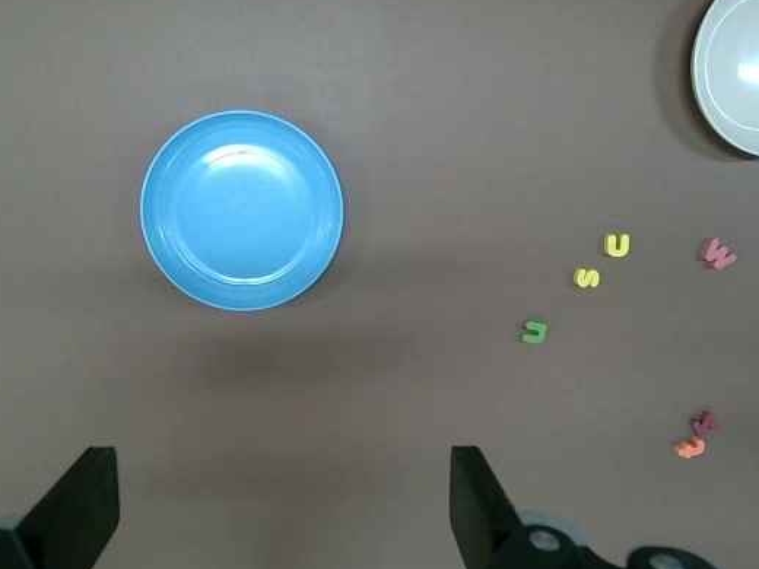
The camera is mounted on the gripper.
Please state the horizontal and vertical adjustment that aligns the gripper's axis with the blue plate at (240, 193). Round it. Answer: left by 7 centimeters; up by 8 centimeters
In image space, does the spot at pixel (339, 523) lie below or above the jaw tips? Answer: below
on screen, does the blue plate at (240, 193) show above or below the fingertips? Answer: above
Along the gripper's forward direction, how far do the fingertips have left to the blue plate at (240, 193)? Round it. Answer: 41 centimeters
